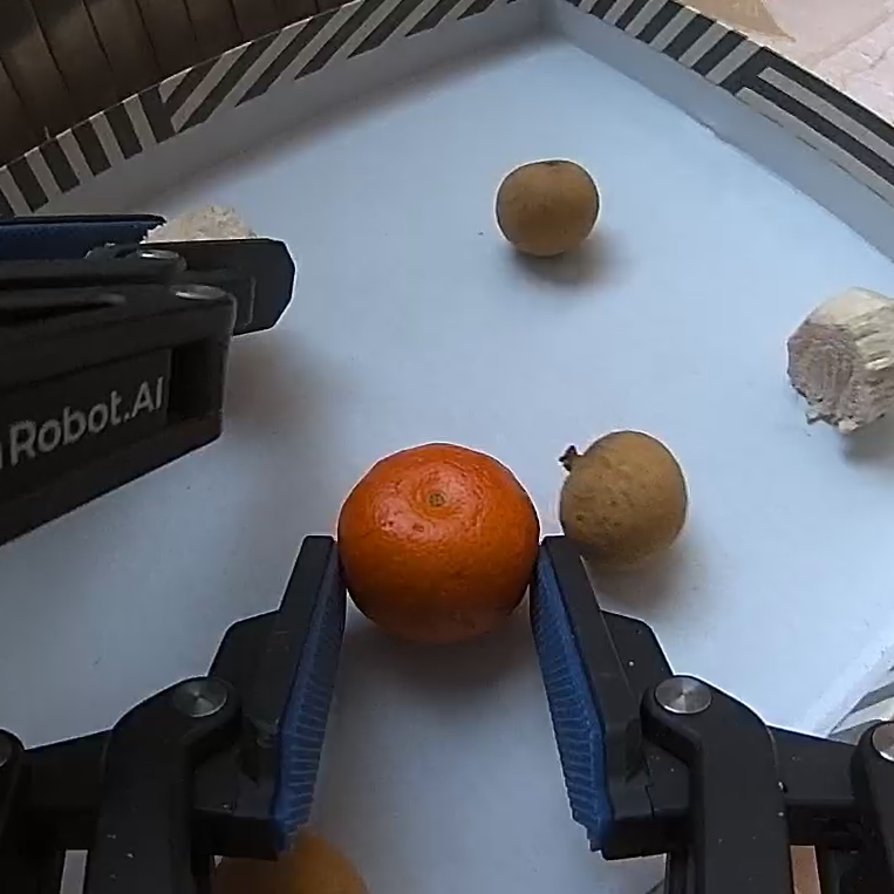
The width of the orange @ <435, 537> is 32 millimeters.
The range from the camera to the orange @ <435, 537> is 107 millimeters.
